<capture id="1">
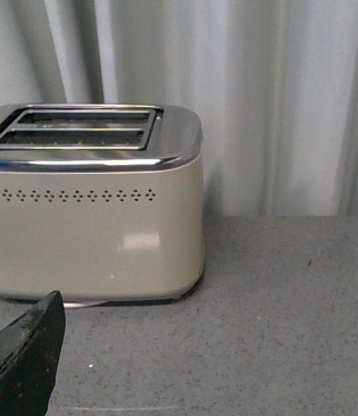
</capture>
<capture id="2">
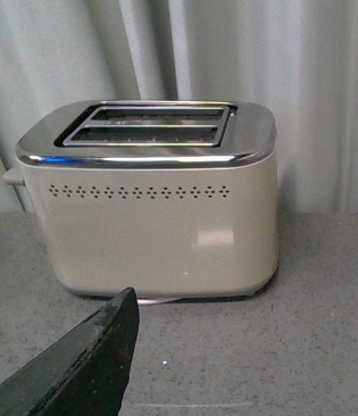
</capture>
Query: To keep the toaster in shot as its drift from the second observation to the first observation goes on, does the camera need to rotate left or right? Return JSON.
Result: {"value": "left"}
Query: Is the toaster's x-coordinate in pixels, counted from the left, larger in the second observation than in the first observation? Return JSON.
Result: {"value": "yes"}
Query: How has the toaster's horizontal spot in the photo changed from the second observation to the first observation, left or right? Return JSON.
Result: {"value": "left"}
